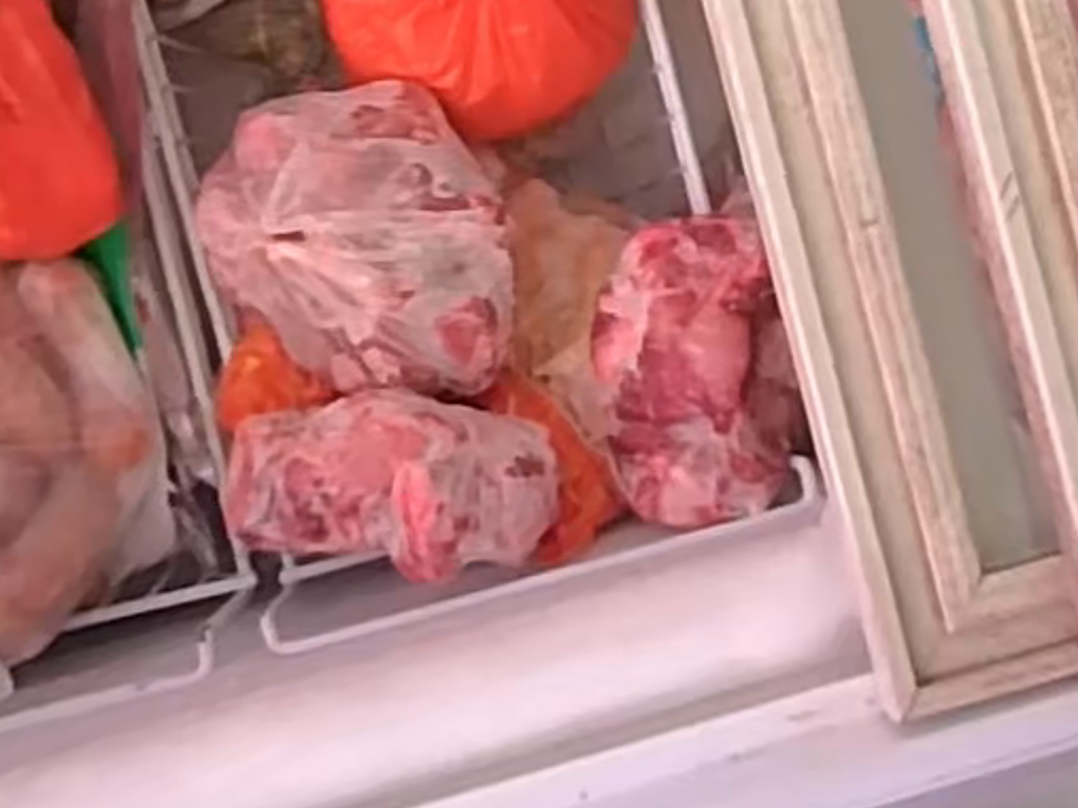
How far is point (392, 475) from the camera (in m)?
0.622
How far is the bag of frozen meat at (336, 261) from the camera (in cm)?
68.2
